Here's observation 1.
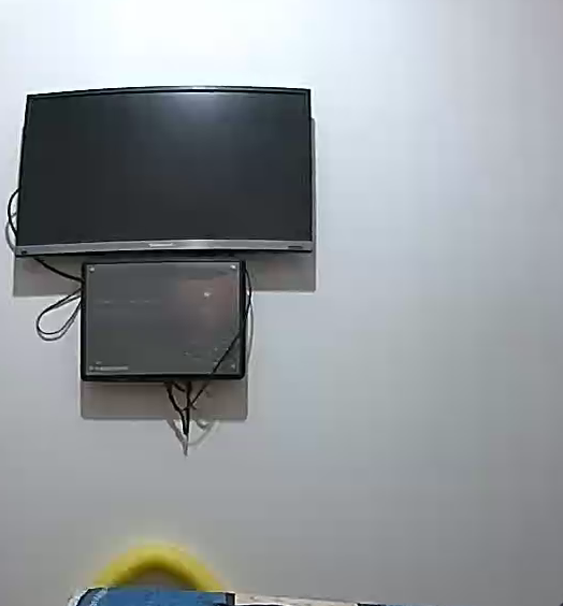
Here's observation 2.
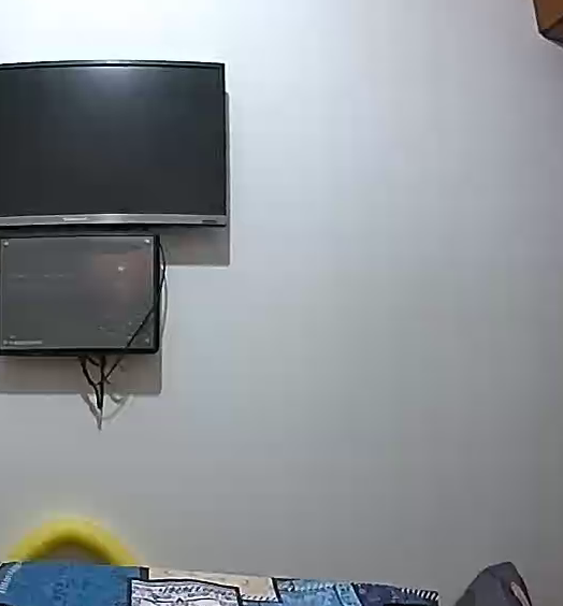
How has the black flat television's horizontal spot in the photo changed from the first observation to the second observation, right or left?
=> left
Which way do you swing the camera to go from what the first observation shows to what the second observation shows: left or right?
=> right
